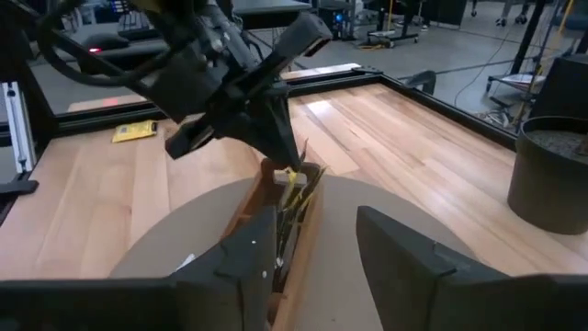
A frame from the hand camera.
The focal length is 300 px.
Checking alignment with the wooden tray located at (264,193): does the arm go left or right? left
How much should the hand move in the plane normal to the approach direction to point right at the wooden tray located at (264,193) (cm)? left: 4.3; down: 9.9
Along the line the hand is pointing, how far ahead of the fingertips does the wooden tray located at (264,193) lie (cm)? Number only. 22.8
